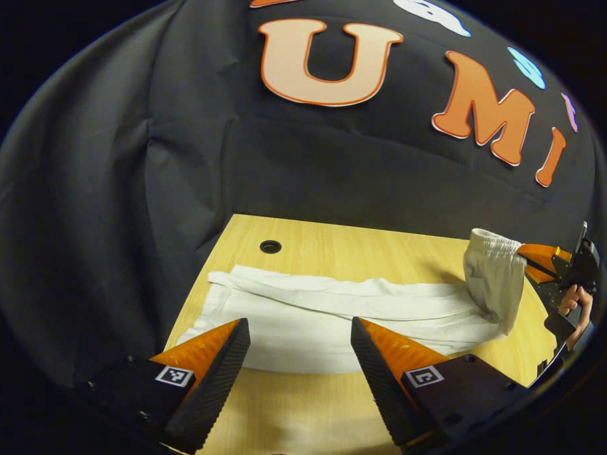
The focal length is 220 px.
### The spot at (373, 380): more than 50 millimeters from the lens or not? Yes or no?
Yes.

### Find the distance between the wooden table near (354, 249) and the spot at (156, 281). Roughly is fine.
About 634 millimeters.

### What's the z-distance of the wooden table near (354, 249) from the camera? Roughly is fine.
About 580 millimeters.

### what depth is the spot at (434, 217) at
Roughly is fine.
About 606 millimeters.

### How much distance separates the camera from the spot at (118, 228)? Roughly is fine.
About 378 millimeters.

